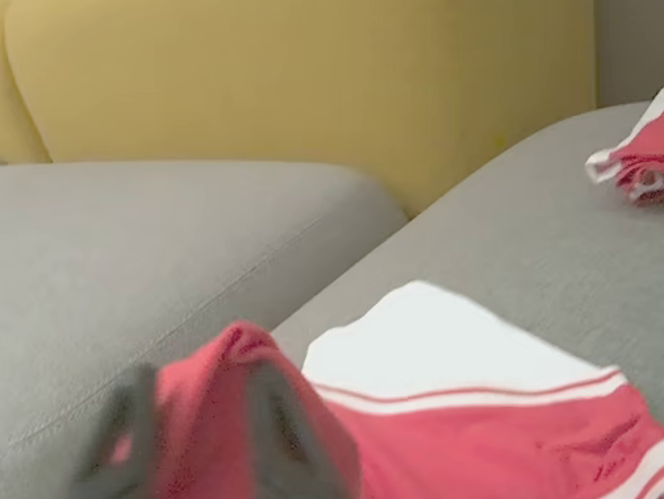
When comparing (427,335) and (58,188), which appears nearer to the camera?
(427,335)

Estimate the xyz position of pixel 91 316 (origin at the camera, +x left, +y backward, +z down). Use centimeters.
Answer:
(21.3, -54.6, 5.8)

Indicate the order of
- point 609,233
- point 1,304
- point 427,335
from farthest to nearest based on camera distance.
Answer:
point 1,304 > point 609,233 > point 427,335

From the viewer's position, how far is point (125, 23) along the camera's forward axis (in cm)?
102.8

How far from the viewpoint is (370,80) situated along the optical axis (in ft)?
2.520

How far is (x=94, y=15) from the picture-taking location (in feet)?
3.557

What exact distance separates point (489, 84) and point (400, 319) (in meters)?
0.463

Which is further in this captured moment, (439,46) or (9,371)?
(439,46)

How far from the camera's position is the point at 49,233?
2.421 ft

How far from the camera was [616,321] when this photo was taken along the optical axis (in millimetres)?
340

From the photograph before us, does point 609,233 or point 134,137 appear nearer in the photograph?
point 609,233

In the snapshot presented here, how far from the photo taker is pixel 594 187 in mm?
492

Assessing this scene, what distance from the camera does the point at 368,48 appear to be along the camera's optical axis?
29.65 inches

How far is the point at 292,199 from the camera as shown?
70.1cm

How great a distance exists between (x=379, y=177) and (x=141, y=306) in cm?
36.8

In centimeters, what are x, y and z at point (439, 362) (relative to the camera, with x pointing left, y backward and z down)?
(-5.1, -32.1, 5.5)

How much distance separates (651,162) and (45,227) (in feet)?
2.079

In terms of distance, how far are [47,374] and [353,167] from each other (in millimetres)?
475

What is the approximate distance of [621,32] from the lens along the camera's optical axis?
0.903 meters

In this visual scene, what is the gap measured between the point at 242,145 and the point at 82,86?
0.458 meters

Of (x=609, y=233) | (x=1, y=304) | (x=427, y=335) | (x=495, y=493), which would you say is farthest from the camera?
(x=1, y=304)

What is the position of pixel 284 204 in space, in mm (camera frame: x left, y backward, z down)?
(51, -690, -46)
